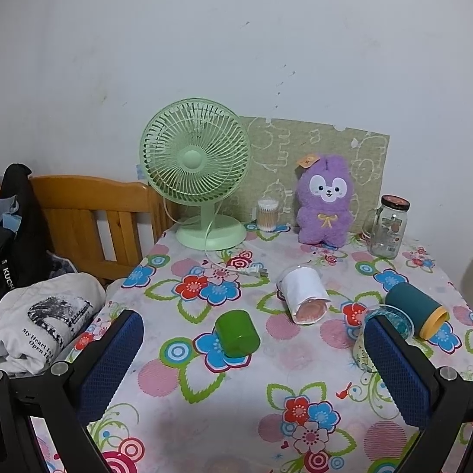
Width across the purple plush at pixel column 324, row 187, please. Report lengths in cm.
Probably around 12.5 centimeters.

Along whichever side is longest, how long is the purple plush at pixel column 324, row 187 (cm)?
My estimate is 21.6 centimeters.

Camera-to-wooden bedstead at pixel column 70, row 201 range (cm)?
Roughly 72.3 centimeters from the viewpoint.

Camera distance of the purple plush at pixel column 324, row 187 (cm)?
I'd estimate 60.1 centimeters.

